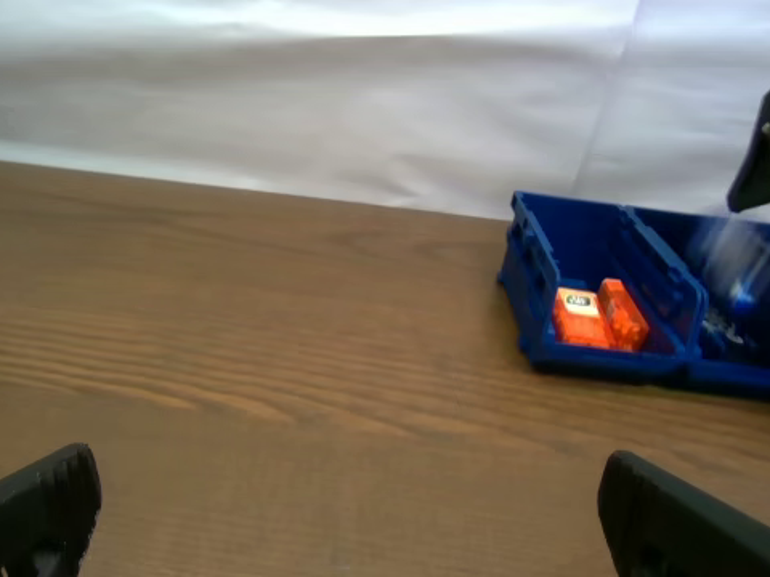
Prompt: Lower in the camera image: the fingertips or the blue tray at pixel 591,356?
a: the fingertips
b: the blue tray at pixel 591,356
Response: a

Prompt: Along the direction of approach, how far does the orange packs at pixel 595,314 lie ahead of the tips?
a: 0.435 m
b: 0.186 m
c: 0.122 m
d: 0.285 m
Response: d

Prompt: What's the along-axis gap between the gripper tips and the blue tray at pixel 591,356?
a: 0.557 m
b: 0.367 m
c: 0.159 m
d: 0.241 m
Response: d

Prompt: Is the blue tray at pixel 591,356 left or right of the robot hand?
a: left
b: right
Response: b

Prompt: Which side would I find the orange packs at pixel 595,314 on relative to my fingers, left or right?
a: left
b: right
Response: b

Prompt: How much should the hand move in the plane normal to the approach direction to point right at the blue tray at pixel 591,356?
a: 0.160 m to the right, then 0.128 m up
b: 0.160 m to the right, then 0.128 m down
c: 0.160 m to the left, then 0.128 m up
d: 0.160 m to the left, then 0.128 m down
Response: b

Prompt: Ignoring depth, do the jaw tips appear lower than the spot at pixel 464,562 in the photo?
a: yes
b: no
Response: b

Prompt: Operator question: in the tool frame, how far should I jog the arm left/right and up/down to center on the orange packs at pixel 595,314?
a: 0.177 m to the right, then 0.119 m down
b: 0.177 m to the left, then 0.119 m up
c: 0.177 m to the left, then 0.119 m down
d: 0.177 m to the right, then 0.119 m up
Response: a

